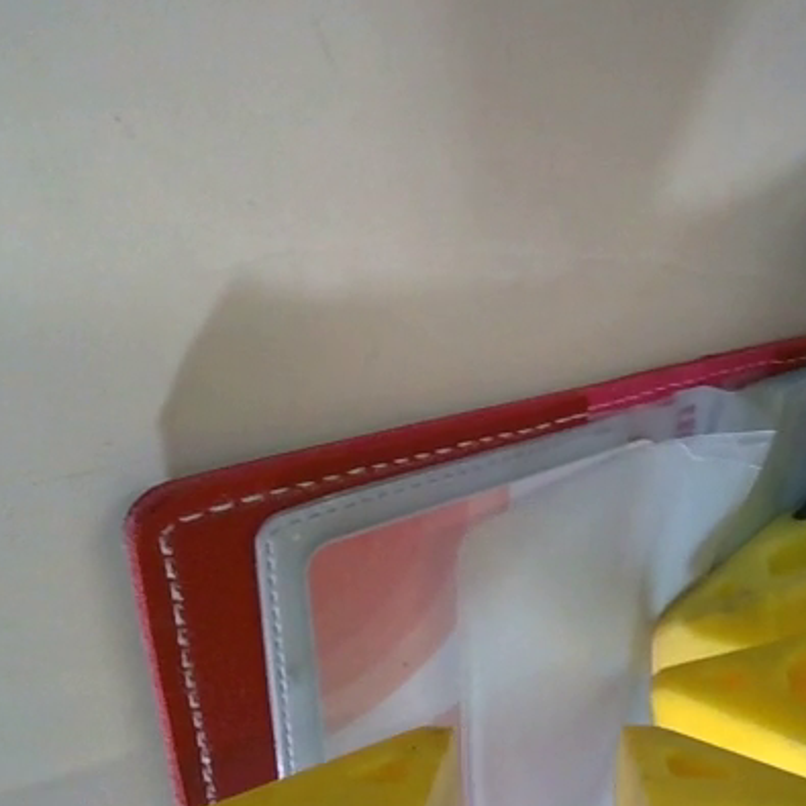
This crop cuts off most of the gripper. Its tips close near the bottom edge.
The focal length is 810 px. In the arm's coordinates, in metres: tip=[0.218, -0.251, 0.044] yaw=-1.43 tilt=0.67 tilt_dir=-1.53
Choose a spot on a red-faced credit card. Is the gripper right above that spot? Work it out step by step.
Red-faced credit card: at (370, 602)
Going straight down, the gripper lands at: (438, 667)
Gap right in the picture ≈ -0.008 m
Gap up in the picture ≈ 0.014 m
Picture right, in the arm's axes = (cos(yaw), sin(yaw)) = (cos(-1.43), sin(-1.43)) = (0.140, -0.990)
Picture up, in the arm's axes = (-sin(yaw), cos(yaw)) = (0.990, 0.140)
Move = gap right × picture right + gap up × picture up = -0.008 × (0.140, -0.990) + 0.014 × (0.990, 0.140) = (0.013, 0.010) m
Target = tip + move = (0.218, -0.251) + (0.013, 0.010) = (0.231, -0.241) m
Length of the move = √(0.013² + 0.010²) = 0.016 m
Lined up (within 0.02 m)? 0.016 < 0.02, so yes
